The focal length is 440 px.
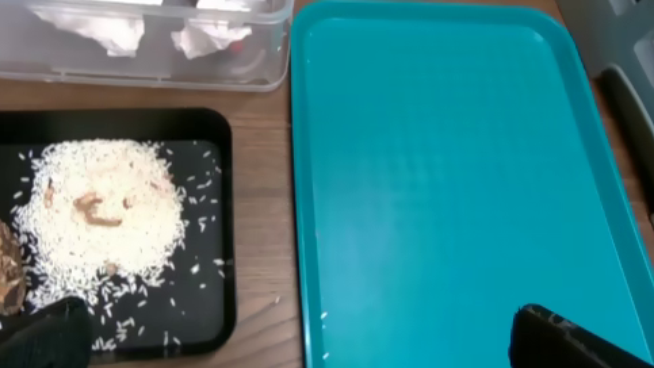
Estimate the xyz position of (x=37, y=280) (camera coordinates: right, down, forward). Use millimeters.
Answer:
(-215, 72, 315)

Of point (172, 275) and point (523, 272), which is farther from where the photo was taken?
point (523, 272)

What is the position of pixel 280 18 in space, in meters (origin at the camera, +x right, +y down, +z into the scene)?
(-0.033, -0.120, 0.312)

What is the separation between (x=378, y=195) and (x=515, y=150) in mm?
147

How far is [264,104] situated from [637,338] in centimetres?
37.6

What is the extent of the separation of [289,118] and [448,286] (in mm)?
200

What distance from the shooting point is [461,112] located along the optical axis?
434mm

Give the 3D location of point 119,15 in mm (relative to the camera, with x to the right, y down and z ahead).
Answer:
(-147, -120, 299)

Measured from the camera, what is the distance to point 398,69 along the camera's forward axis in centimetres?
43.9

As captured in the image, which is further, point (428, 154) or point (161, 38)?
point (428, 154)

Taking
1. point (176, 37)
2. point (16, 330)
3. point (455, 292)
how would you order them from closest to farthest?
point (16, 330), point (176, 37), point (455, 292)

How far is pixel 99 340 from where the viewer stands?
310 millimetres

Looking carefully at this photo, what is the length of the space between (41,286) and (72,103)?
0.157 m

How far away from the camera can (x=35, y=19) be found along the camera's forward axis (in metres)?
0.305

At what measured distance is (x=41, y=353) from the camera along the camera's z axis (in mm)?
76

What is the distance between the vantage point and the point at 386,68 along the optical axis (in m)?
0.437

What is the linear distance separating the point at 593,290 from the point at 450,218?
13.6cm

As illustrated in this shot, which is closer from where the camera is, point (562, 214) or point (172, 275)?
point (172, 275)

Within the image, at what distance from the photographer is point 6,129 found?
0.329m

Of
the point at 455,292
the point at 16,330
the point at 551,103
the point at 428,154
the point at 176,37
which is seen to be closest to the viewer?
the point at 16,330

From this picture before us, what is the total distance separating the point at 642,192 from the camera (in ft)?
1.440

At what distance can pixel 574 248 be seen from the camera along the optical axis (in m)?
0.403

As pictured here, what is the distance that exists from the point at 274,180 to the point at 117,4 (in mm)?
180
